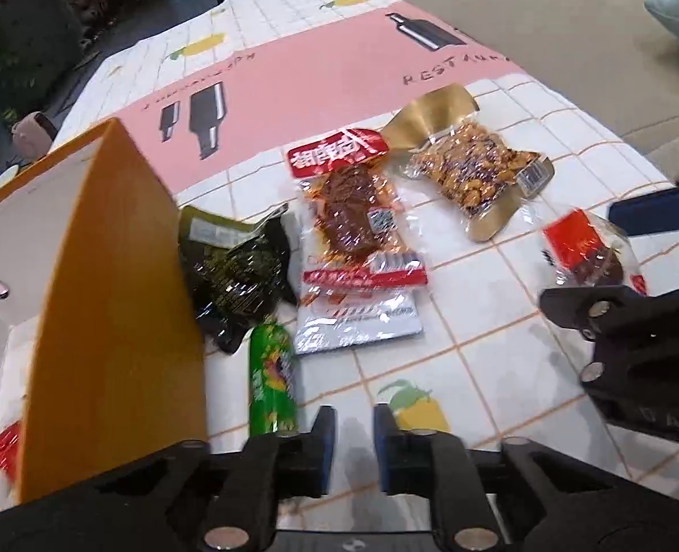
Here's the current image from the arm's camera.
**Question:** depth check: the spot at column 529, row 54 vs the spot at column 153, row 5, which is farther
Answer in a sentence.
**Answer:** Out of the spot at column 529, row 54 and the spot at column 153, row 5, the one further from the camera is the spot at column 153, row 5.

**Question:** Determine the additional camera distance of the spot at column 210, row 89 over the spot at column 498, row 246. Answer in a sentence.
**Answer:** In this image, the spot at column 210, row 89 is behind the spot at column 498, row 246 by roughly 229 millimeters.

**Question:** whats closer to the camera the spot at column 530, row 76 or the spot at column 452, row 536
Answer in a sentence.
**Answer:** In this photo, of the spot at column 530, row 76 and the spot at column 452, row 536, the one closer to the camera is the spot at column 452, row 536.

**Question:** The spot at column 597, row 248 is how far from the camera? Answer in a sentence.
**Answer:** The depth of the spot at column 597, row 248 is 143 millimeters.

**Question:** What is the Euclidean distance between the spot at column 530, row 76 and the spot at column 452, row 536? Answer in a sentence.
**Answer:** The Euclidean distance from the spot at column 530, row 76 to the spot at column 452, row 536 measures 377 millimeters.

